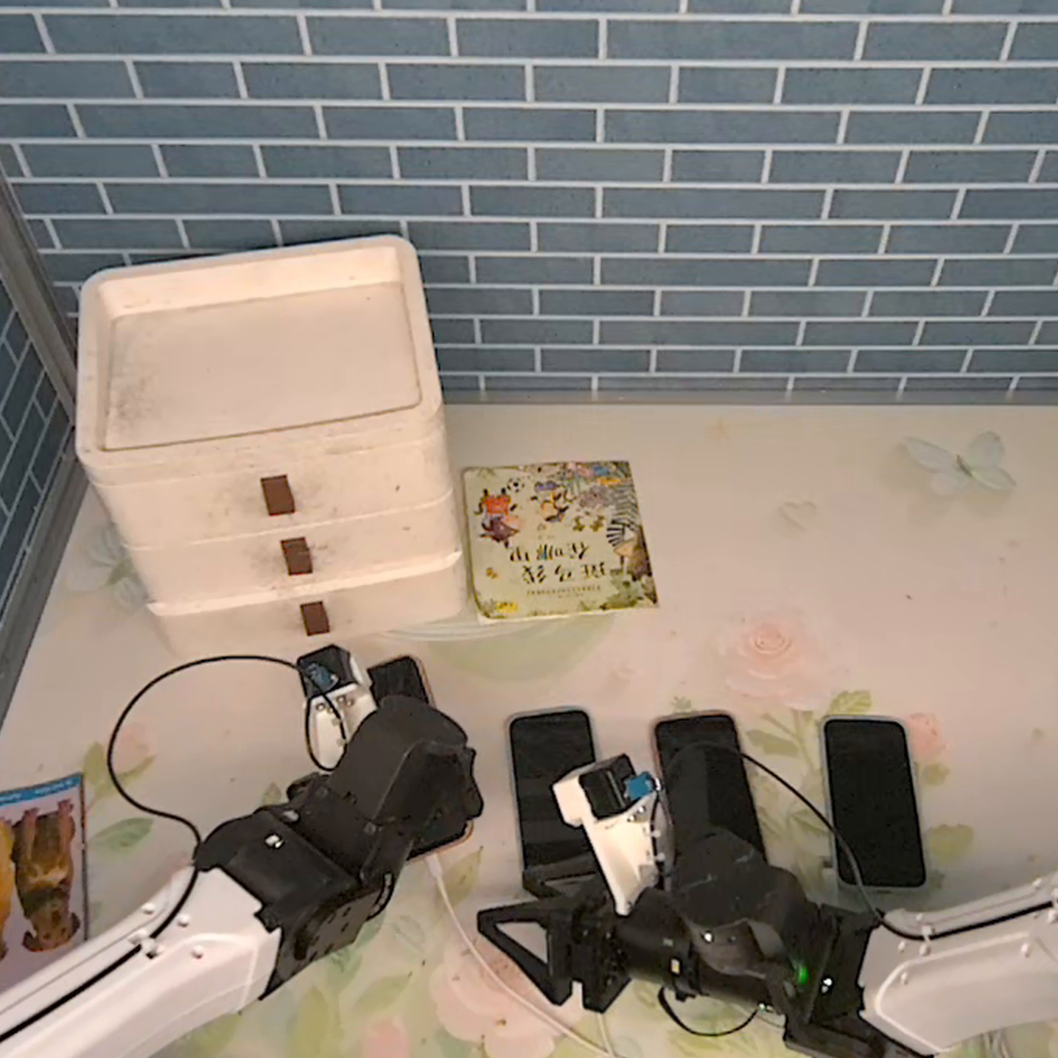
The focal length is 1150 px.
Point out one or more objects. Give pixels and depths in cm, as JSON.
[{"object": "green picture book", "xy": [559, 537], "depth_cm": 111.4}]
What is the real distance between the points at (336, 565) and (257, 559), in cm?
6.6
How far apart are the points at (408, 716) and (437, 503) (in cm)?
29.8
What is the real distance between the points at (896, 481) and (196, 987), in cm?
84.8
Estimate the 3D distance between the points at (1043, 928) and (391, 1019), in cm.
49.8
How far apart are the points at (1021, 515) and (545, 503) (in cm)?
47.8
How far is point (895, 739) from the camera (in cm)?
97.3
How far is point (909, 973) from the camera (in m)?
0.61
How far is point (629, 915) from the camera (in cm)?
72.7
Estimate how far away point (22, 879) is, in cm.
89.4
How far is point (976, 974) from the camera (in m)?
0.56
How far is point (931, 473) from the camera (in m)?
1.18
